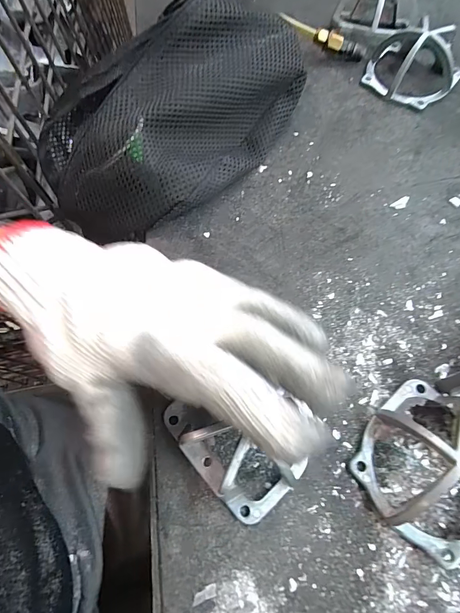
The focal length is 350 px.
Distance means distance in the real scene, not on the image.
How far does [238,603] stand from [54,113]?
360 mm

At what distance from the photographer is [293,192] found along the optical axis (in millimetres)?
295

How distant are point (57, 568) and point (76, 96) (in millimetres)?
372

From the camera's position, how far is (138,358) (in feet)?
0.535

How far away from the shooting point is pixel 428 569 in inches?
7.53

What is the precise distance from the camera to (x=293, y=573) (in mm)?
194

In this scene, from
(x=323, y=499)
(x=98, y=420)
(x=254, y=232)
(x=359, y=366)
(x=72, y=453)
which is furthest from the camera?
(x=72, y=453)

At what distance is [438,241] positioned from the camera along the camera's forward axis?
270 millimetres

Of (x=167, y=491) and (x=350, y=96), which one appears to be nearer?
(x=167, y=491)

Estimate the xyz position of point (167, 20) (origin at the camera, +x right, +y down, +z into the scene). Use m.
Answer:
(-0.048, -0.225, 0.273)

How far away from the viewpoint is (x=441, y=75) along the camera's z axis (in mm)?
336

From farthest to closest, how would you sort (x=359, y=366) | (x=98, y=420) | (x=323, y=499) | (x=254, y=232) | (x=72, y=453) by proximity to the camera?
1. (x=72, y=453)
2. (x=254, y=232)
3. (x=359, y=366)
4. (x=323, y=499)
5. (x=98, y=420)

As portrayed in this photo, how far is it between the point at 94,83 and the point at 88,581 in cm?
39.8

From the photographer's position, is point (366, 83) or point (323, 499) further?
point (366, 83)

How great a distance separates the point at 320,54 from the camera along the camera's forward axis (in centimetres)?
35.2

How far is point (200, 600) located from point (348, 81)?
1.419ft

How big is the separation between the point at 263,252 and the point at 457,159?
0.192 metres

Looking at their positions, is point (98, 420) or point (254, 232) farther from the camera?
point (254, 232)

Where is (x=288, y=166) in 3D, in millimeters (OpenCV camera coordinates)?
(52, -124, 306)

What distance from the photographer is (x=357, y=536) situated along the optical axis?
0.200 m

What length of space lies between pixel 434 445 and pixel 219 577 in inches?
5.34

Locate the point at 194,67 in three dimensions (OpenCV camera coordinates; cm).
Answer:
(-2.7, -18.8, 27.3)

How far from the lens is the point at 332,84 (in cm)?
34.4
